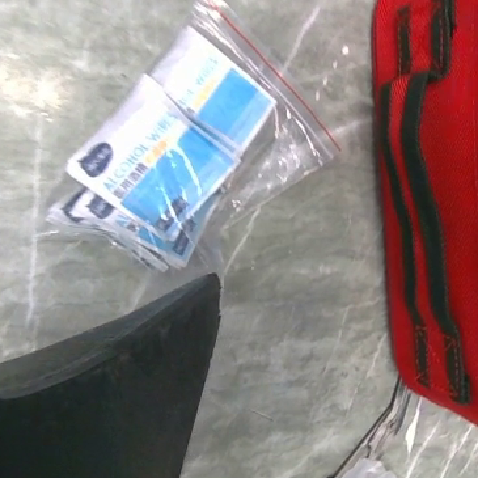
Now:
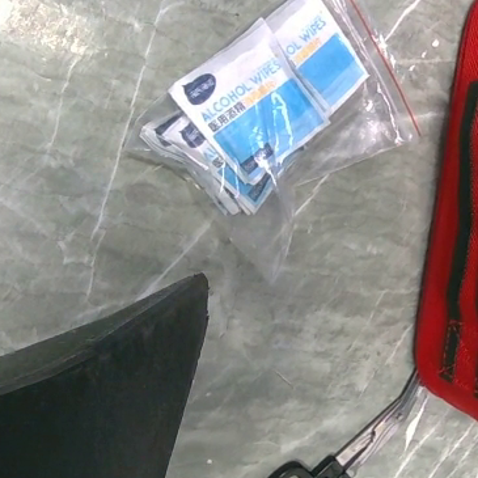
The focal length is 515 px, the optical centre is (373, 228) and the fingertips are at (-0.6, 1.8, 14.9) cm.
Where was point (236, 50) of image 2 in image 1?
[125, 112]
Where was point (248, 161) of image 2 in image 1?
[161, 220]
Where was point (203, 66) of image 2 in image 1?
[94, 137]
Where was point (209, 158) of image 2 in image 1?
[122, 224]
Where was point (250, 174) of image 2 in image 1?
[167, 231]
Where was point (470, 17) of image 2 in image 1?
[375, 16]
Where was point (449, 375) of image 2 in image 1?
[426, 380]
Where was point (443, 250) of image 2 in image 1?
[394, 257]
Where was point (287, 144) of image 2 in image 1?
[196, 195]
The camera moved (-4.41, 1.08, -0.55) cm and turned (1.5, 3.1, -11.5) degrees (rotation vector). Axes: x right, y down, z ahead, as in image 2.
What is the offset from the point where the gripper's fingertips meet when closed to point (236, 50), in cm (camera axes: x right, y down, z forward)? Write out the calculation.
Same point in image 1: (125, 112)
Lens distortion: small
Without the rotation = (125, 112) rotated by (-1.5, -3.1, 11.5) degrees = (119, 72)
Shift in x = 119 - 236 = -117 px
Pixels from centre = 119 - 373 = -254 px
Depth = (focal length · move right - pixels from centre · move ahead) / shift = (515 · (-4.41) - (-254) · (-0.55)) / (-117) = (-2271.15 - 139.7) / (-117) = -2410.85 / (-117) = 20.6 cm
Right of the camera = (x - centre x) · depth / focal length = (236 - 373) · 20.6 / 515 = -5.5 cm
Down from the camera = (y - centre y) · depth / focal length = (50 - 228) · 20.6 / 515 = -7.1 cm
Offset = (right, down, depth) - fingertips = (-5.5, -7.1, 20.6) - (-0.6, 1.8, 14.9) = (-4.9, -8.9, 5.7) cm
If I closed now, would that point be between the fingertips? no
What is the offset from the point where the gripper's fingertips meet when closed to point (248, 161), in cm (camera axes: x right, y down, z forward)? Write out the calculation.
Same point in image 1: (161, 220)
Lens distortion: small
Without the rotation = (161, 220) rotated by (-1.5, -3.1, 11.5) degrees = (133, 187)
Shift in x = 133 - 248 = -115 px
Pixels from centre = 133 - 373 = -240 px
Depth = (focal length · move right - pixels from centre · move ahead) / shift = (515 · (-4.41) - (-240) · (-0.55)) / (-115) = (-2271.15 - 132) / (-115) = -2403.15 / (-115) = 20.9 cm
Right of the camera = (x - centre x) · depth / focal length = (248 - 373) · 20.9 / 515 = -5.1 cm
Down from the camera = (y - centre y) · depth / focal length = (161 - 228) · 20.9 / 515 = -2.7 cm
Offset = (right, down, depth) - fingertips = (-5.1, -2.7, 20.9) - (-0.6, 1.8, 14.9) = (-4.5, -4.5, 6.0) cm
If I closed now, would that point be between the fingertips? no
